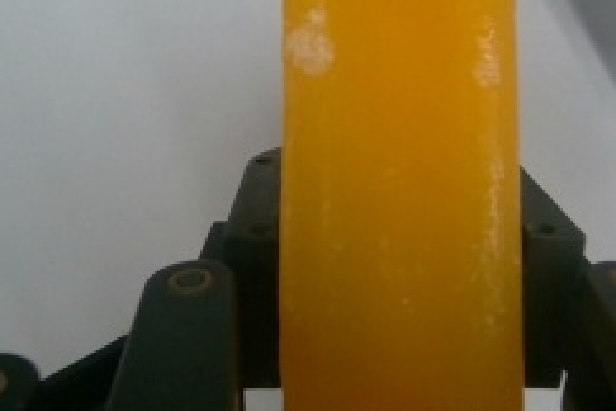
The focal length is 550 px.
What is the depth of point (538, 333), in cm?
7.8
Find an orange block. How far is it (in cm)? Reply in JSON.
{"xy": [401, 171], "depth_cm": 6.9}
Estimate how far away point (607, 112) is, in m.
0.196
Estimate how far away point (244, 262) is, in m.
0.079
